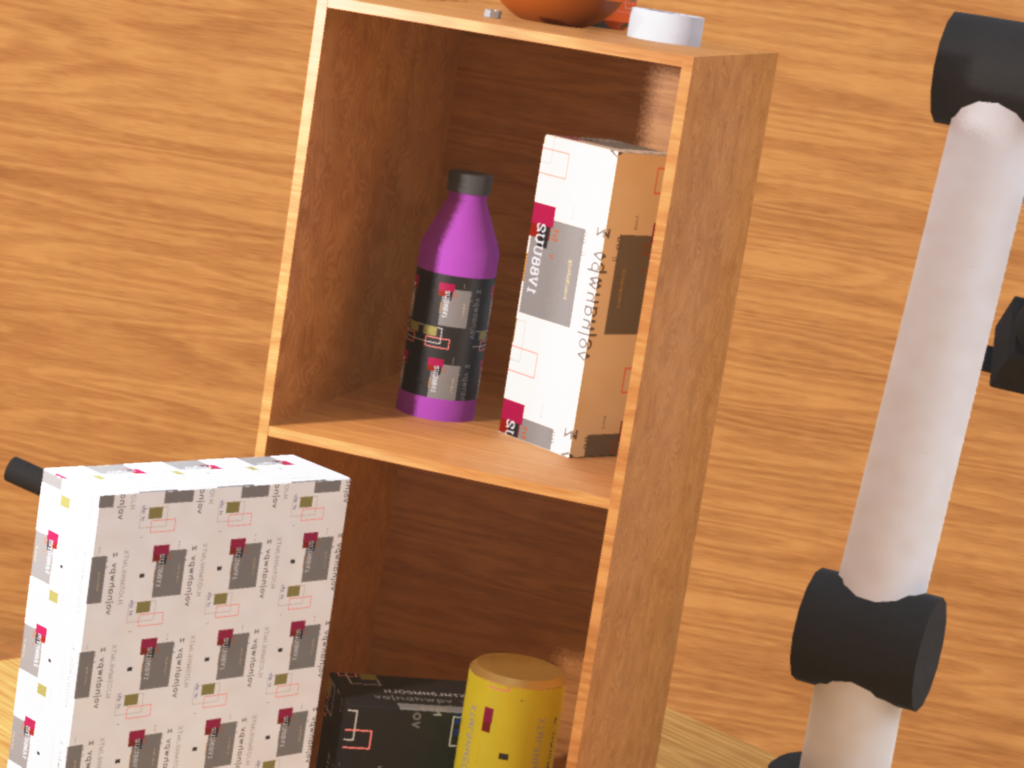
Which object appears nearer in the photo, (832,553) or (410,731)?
(410,731)

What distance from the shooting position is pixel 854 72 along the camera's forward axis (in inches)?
161.55

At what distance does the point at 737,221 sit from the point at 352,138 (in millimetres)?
286

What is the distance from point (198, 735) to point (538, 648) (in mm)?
457

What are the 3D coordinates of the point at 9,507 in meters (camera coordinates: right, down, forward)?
(-0.887, 0.218, 4.386)

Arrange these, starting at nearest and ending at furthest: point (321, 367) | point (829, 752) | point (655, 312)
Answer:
1. point (655, 312)
2. point (321, 367)
3. point (829, 752)

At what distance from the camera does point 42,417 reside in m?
4.352

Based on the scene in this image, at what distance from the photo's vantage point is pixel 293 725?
1.513 m

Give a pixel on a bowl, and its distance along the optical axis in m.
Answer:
(563, 11), 1.623 m

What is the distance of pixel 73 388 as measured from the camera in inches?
170.75

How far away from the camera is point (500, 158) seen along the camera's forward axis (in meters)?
1.826

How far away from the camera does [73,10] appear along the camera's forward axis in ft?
13.865

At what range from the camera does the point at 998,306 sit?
4.142m

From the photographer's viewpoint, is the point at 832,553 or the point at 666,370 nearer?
the point at 666,370

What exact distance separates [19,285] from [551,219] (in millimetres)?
2825

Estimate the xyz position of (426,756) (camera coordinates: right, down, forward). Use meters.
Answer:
(-0.059, 0.256, 1.707)

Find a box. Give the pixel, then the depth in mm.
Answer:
(582, 294), 1614 mm

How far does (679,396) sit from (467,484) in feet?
0.884

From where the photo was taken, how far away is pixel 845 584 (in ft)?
5.958
